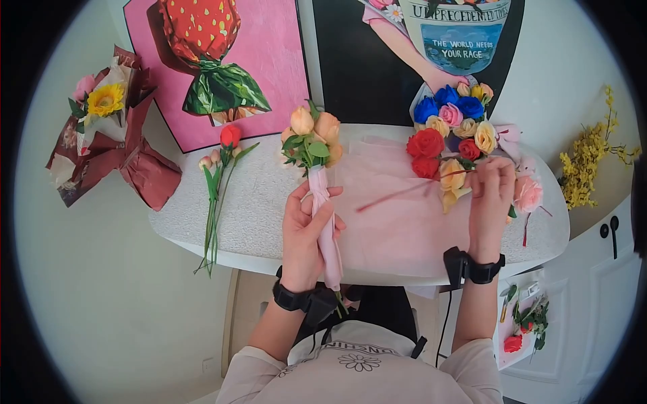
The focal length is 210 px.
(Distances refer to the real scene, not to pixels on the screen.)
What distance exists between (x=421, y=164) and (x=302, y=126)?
0.883 feet

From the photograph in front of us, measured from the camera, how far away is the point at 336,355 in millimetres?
250

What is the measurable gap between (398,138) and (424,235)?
260 millimetres

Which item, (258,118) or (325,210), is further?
(258,118)

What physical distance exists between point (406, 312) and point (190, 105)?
883 millimetres

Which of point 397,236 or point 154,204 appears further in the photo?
point 154,204

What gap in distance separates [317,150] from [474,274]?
29.5 centimetres

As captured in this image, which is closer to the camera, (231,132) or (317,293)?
(317,293)

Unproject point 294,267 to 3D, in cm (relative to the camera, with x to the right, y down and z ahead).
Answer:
(-4.9, 8.2, 26.4)

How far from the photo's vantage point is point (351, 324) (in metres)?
0.464

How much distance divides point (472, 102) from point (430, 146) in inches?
6.01

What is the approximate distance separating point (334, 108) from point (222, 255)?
2.329ft

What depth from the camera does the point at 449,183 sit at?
1.106 feet

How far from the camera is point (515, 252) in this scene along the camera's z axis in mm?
317

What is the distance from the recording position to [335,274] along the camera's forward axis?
0.999 feet

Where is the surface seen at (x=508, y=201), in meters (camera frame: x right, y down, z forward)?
(0.235, -0.006, 0.200)

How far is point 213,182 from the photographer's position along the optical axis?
43.1 centimetres

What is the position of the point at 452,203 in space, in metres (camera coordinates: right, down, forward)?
(0.236, -0.005, 0.356)

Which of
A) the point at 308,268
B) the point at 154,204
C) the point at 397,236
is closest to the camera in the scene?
the point at 308,268

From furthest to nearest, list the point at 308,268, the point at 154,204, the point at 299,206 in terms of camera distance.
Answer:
1. the point at 154,204
2. the point at 299,206
3. the point at 308,268

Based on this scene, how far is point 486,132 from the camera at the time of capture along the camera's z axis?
1.114 feet

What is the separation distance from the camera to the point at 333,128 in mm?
268

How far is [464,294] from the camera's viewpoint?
275mm
